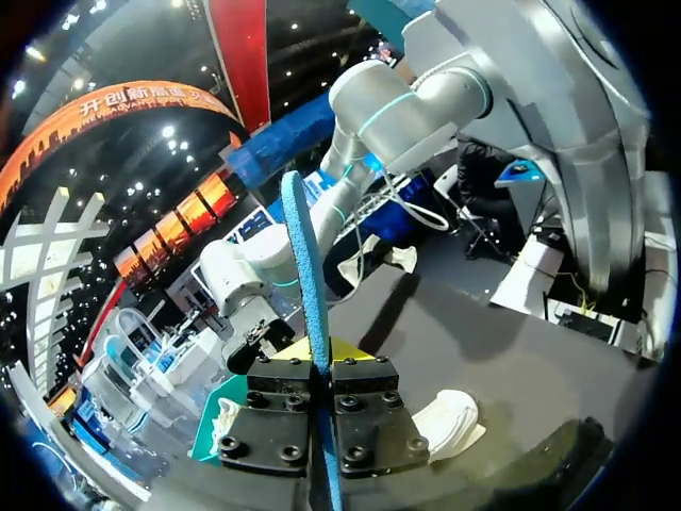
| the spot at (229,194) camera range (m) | 5.4 |
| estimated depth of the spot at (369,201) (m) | 2.5 |
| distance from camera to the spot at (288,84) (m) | 4.4 |
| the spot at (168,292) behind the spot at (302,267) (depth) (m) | 5.1 |
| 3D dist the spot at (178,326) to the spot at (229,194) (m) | 4.0 |
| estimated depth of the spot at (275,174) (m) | 2.4 |
